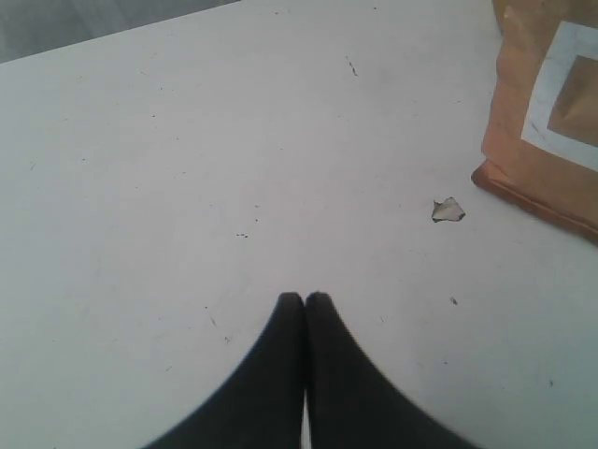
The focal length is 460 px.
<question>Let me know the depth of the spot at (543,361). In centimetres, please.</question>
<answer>23.2cm</answer>
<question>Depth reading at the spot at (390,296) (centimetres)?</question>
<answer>27.5cm</answer>
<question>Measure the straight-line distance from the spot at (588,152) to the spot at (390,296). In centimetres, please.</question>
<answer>13.0cm</answer>
